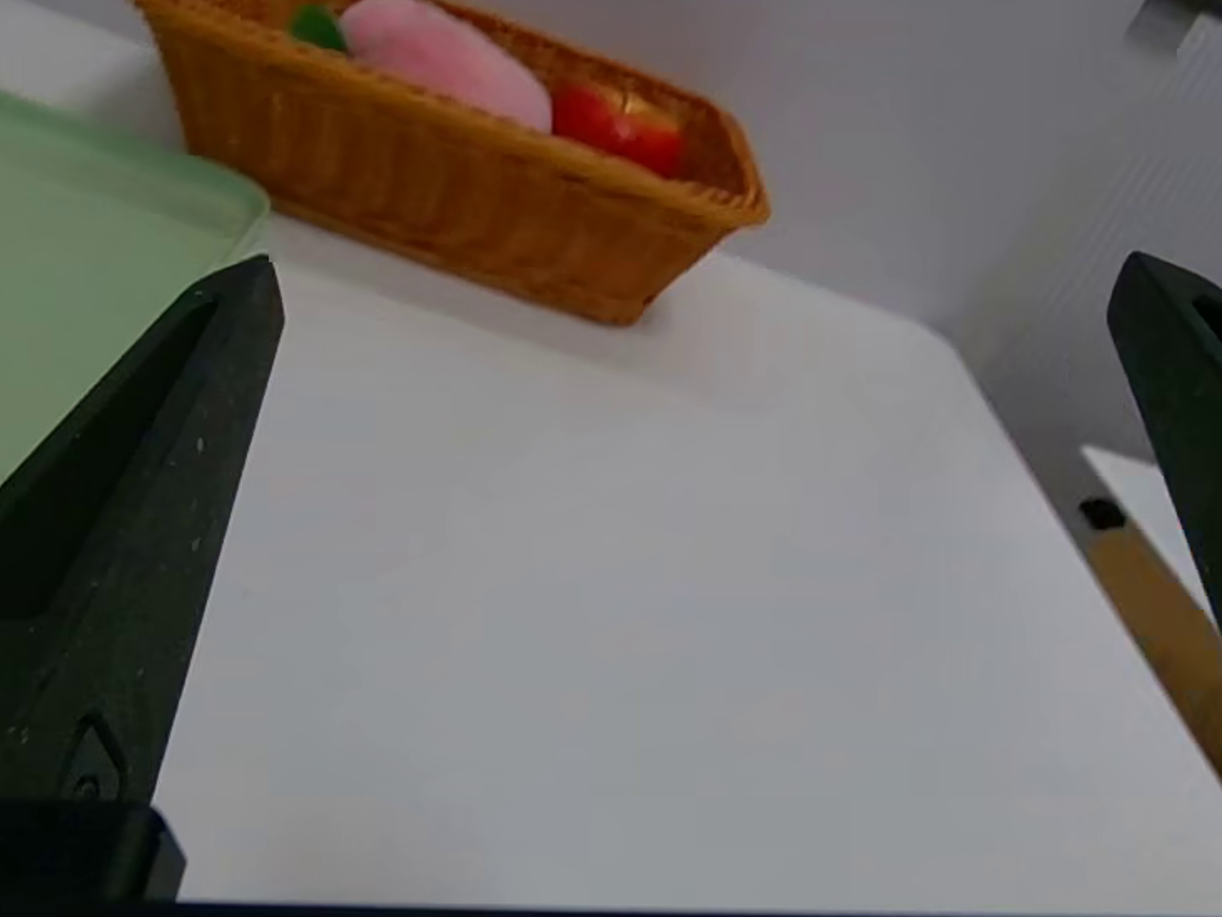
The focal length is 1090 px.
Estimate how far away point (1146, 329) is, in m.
0.118
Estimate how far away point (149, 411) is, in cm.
9.8
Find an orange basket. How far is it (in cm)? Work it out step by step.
Location: (438, 156)
Endpoints: (146, 21), (724, 239)
Size in the image = sqrt((724 - 146)^2 + (239 - 21)^2) = 618 px
True size: about 25.9 cm
Depth = focal length * true size / size in the image = 1090 * 25.9 / 618 = 45.7 cm
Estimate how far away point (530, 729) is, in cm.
28.8
